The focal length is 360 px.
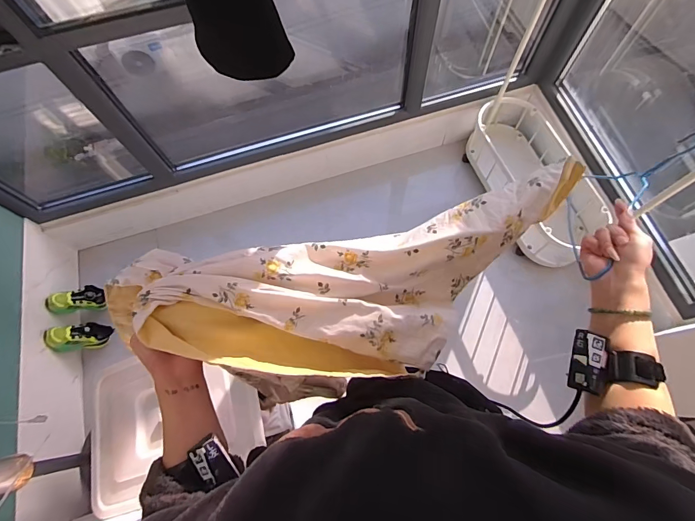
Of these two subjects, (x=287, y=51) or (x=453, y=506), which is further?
(x=287, y=51)

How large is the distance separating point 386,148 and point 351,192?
311 millimetres

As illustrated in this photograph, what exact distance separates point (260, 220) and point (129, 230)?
66.4 centimetres

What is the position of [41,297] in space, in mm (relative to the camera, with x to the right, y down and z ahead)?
(-1180, 143, 1405)

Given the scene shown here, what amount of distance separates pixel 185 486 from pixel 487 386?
132.7cm

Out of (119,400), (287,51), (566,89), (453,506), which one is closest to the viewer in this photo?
(453,506)

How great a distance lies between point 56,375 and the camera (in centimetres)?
140.3

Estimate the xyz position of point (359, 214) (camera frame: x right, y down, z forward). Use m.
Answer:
(0.067, -0.267, 2.091)

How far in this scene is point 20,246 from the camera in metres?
1.387

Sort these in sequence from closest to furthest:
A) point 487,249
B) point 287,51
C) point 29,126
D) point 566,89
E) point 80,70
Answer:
1. point 287,51
2. point 487,249
3. point 80,70
4. point 566,89
5. point 29,126

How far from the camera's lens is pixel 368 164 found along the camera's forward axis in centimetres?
189.1

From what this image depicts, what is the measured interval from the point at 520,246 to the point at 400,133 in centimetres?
75.5

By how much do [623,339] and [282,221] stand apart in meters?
1.719

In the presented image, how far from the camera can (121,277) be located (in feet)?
1.515

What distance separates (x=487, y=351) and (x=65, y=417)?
5.484 feet

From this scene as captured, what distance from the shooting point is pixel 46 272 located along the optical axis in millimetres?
1459

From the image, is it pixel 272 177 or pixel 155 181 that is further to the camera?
pixel 272 177

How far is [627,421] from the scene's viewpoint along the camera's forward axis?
37.8 cm

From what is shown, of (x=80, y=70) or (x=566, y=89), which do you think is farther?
(x=566, y=89)

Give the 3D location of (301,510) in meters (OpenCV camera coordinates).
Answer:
(-0.036, 0.197, 0.287)

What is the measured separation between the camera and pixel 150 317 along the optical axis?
42.5 centimetres

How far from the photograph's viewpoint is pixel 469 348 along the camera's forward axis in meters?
1.517

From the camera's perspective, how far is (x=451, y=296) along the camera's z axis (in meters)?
0.543
